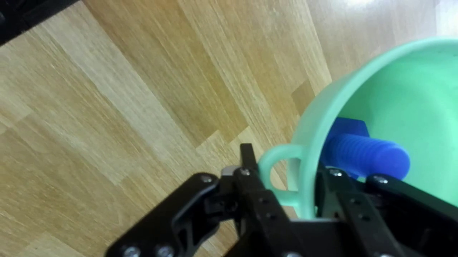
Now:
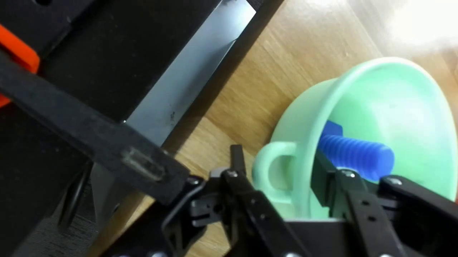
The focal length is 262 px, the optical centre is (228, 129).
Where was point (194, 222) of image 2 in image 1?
on the gripper
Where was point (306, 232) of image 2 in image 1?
on the gripper
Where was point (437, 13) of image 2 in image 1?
[397, 12]
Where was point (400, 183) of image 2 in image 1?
on the gripper
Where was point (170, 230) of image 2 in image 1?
on the gripper
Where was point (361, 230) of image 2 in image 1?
on the gripper
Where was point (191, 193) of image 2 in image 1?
on the gripper
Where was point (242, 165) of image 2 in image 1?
on the gripper
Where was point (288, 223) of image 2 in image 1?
on the gripper
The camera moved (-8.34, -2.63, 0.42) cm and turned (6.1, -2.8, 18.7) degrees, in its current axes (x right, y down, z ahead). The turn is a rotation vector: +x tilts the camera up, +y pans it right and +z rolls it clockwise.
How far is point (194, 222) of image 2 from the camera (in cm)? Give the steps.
Match in image 1: it moves with the camera, so can't triangulate
Depth by eye ≈ 11.6 cm
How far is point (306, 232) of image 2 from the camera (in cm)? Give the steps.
Match in image 1: it moves with the camera, so can't triangulate
Depth by eye ≈ 9.1 cm
